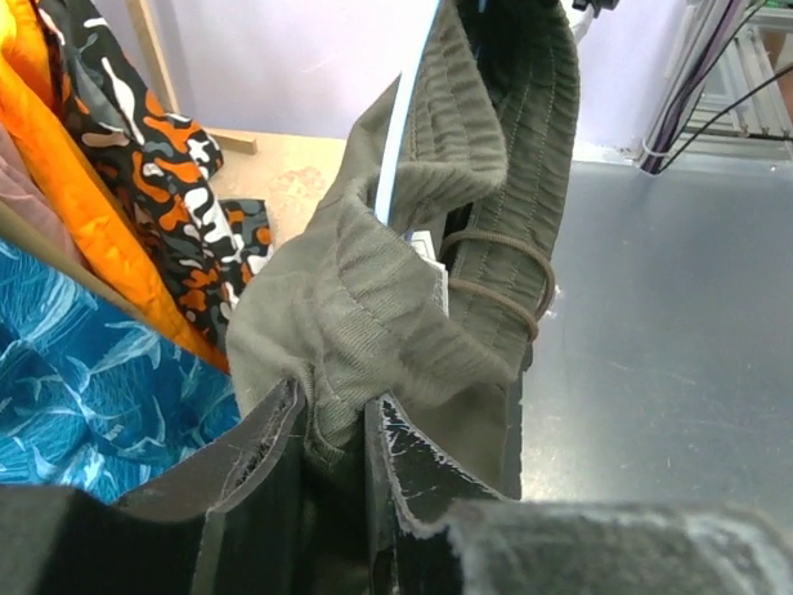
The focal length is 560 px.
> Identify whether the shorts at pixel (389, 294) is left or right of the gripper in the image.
Right.
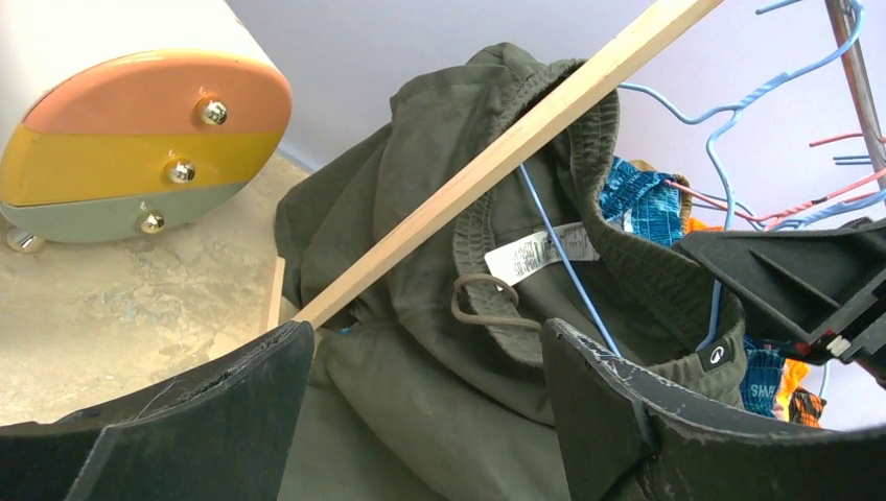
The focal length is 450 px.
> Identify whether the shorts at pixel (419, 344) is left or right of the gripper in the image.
Left.
